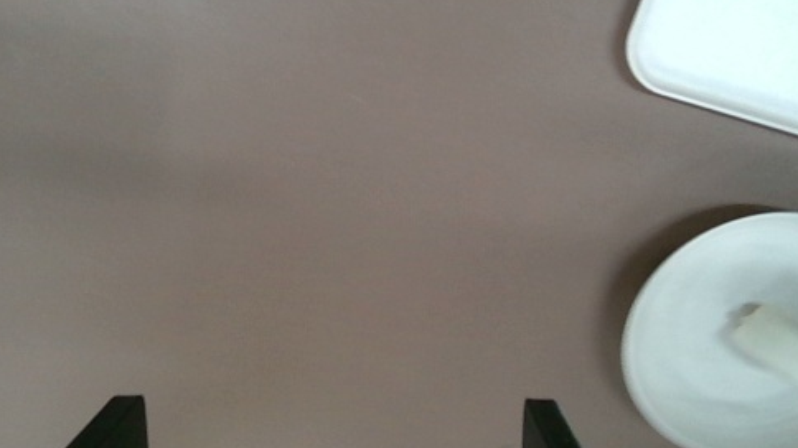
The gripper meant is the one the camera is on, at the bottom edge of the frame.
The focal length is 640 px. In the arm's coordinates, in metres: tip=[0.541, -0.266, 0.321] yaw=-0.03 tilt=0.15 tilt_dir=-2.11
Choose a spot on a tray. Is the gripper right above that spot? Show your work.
Tray: pixel (782, 22)
Going straight down, the gripper lands at: (392, 183)
Error right in the image ≈ 0.265 m
Error up in the image ≈ 0.111 m
Image right, in the arm's axes = (cos(yaw), sin(yaw)) = (cos(-0.03), sin(-0.03)) = (1.000, -0.030)
Image up, in the arm's axes = (-sin(yaw), cos(yaw)) = (0.030, 1.000)
Move = error right * image right + error up * image up = 0.265 * (1.000, -0.030) + 0.111 * (0.030, 1.000) = (0.268, 0.103) m
Goal = tip + move = (0.541, -0.266) + (0.268, 0.103) = (0.809, -0.163) m
Distance to move = sqrt(0.268^2 + 0.103^2) = 0.287 m
Lined up (within 0.02 m)? 0.287 >= 0.02, so no
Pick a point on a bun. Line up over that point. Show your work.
Bun: pixel (785, 343)
Going straight down, the gripper lands at: (392, 183)
Error right in the image ≈ 0.278 m
Error up in the image ≈ -0.112 m
Image right, in the arm's axes = (cos(yaw), sin(yaw)) = (cos(-0.03), sin(-0.03)) = (1.000, -0.030)
Image up, in the arm's axes = (-sin(yaw), cos(yaw)) = (0.030, 1.000)
Move = error right * image right + error up * image up = 0.278 * (1.000, -0.030) + (-0.112) * (0.030, 1.000) = (0.275, -0.120) m
Goal = tip + move = (0.541, -0.266) + (0.275, -0.120) = (0.816, -0.386) m
Distance to move = sqrt(0.275^2 + (-0.120)^2) = 0.300 m
Lined up to begin with (within 0.02 m)? 0.300 >= 0.02, so no
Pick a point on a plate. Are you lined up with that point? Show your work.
Plate: pixel (699, 369)
Going straight down, the gripper lands at: (392, 183)
Error right in the image ≈ 0.236 m
Error up in the image ≈ -0.149 m
Image right, in the arm's axes = (cos(yaw), sin(yaw)) = (cos(-0.03), sin(-0.03)) = (1.000, -0.030)
Image up, in the arm's axes = (-sin(yaw), cos(yaw)) = (0.030, 1.000)
Move = error right * image right + error up * image up = 0.236 * (1.000, -0.030) + (-0.149) * (0.030, 1.000) = (0.232, -0.156) m
Goal = tip + move = (0.541, -0.266) + (0.232, -0.156) = (0.773, -0.422) m
Distance to move = sqrt(0.232^2 + (-0.156)^2) = 0.280 m
Lined up (within 0.02 m)? 0.280 >= 0.02, so no
